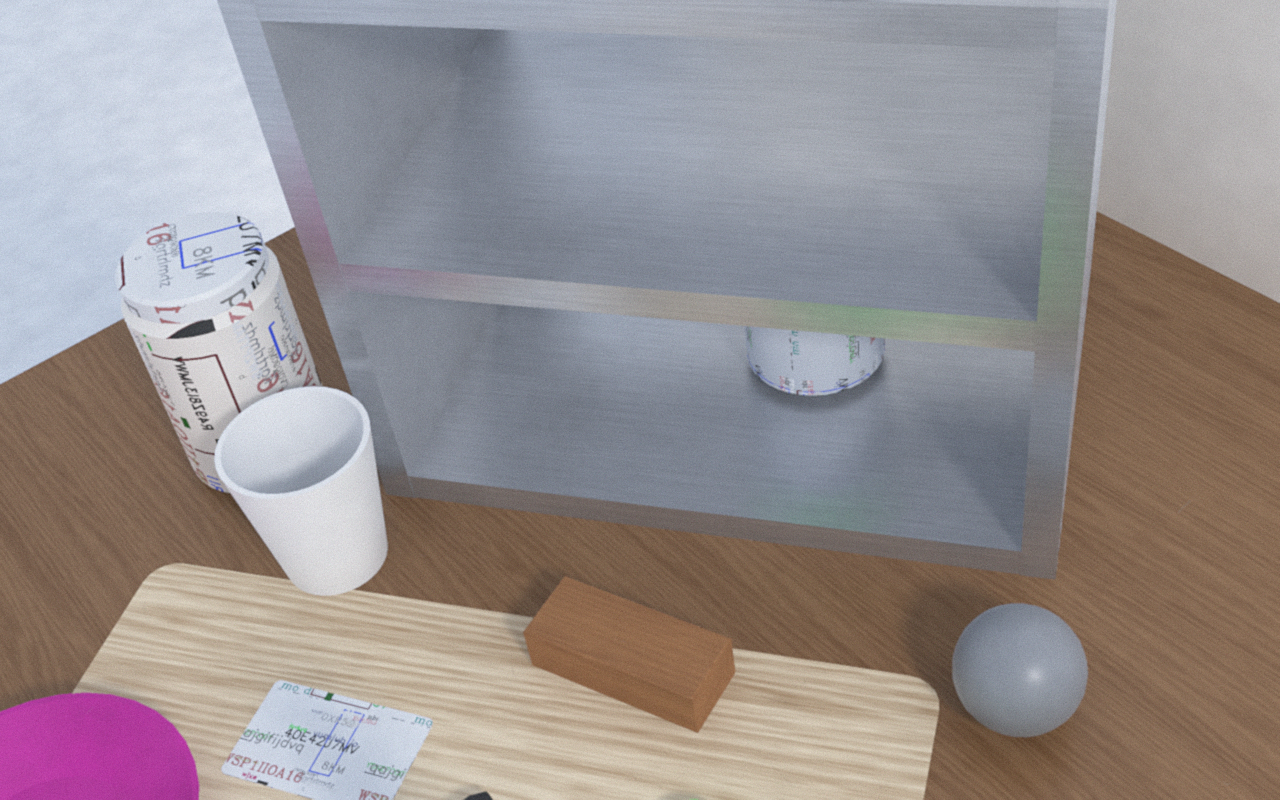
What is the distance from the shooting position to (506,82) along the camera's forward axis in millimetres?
821

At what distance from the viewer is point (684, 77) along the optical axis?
80.3 centimetres

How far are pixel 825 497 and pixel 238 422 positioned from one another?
0.29 m

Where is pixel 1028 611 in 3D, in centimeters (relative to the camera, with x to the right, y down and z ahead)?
(16.5, 9.0, 66.3)

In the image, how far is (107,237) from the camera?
2.46m

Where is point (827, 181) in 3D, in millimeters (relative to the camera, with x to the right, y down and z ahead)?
(87, -101, 723)

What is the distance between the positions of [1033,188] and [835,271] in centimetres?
10.3

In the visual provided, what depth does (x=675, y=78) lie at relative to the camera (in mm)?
803

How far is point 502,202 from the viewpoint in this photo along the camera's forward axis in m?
0.74

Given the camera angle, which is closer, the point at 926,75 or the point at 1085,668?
the point at 1085,668

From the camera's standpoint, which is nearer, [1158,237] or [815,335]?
[815,335]

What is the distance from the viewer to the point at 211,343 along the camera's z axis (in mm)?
771

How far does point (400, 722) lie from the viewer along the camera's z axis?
727 mm

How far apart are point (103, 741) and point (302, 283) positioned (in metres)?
0.35

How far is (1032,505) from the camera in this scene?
0.71 metres

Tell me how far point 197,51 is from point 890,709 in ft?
8.10

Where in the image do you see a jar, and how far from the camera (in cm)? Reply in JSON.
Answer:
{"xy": [211, 325], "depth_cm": 76.7}

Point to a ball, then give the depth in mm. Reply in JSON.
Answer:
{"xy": [1019, 670], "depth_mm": 646}

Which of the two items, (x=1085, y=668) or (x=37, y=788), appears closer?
(x=1085, y=668)
